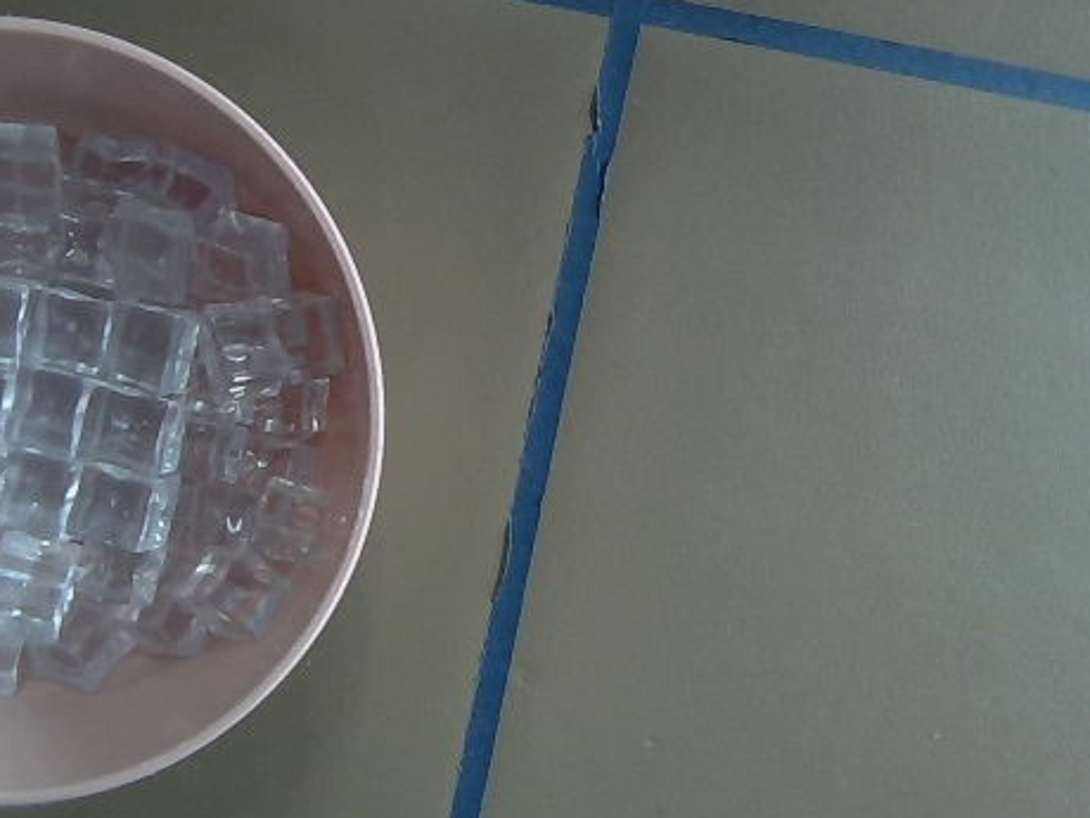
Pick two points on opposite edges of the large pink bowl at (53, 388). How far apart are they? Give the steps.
Real size ≈ 19.9 cm
Opposite edges: (53, 24), (53, 800)
Size in the image = 800 - 24 = 776 px
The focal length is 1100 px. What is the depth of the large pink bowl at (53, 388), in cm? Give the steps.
Depth = focal length · real size / size in the image = 1100 · 19.9 / 776 = 28.2 cm
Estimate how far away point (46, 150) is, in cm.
32.7
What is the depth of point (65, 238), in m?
0.326
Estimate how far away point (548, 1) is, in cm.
36.9
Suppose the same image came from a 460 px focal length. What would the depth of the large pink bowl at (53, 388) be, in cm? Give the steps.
Depth = focal length · real size / size in the image = 460 · 19.9 / 776 = 11.8 cm
